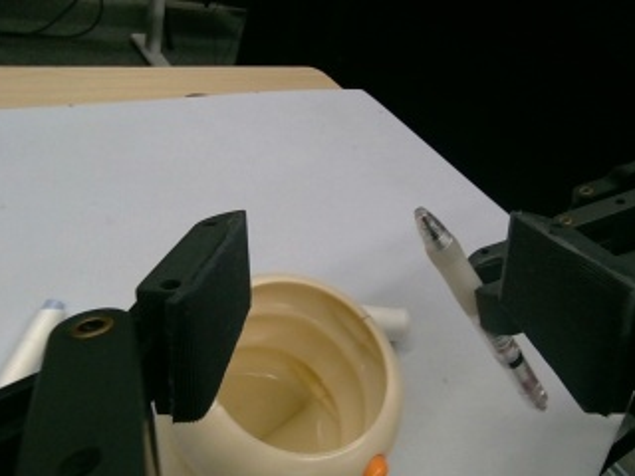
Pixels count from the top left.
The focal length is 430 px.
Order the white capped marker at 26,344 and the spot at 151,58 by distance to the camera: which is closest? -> The white capped marker at 26,344.
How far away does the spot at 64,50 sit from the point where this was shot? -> 158.6 centimeters.
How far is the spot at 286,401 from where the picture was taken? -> 24.7 centimeters.
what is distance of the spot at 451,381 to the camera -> 32.0 centimeters.
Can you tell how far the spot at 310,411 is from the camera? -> 24.6 centimeters.
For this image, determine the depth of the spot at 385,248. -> 40.1 centimeters.
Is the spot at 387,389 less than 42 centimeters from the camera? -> Yes.
